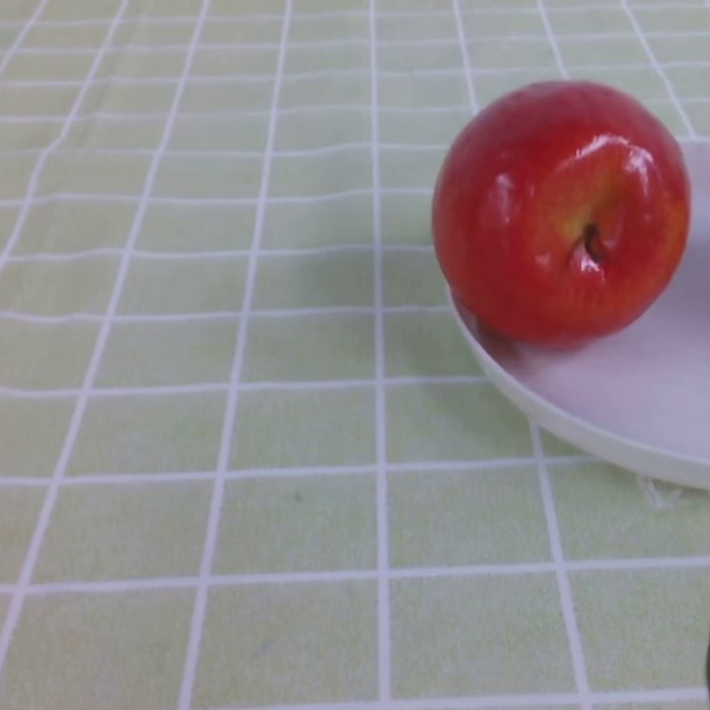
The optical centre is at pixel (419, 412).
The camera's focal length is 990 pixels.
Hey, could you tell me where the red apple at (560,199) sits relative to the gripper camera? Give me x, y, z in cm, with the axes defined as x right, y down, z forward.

4.0, -6.1, 28.0

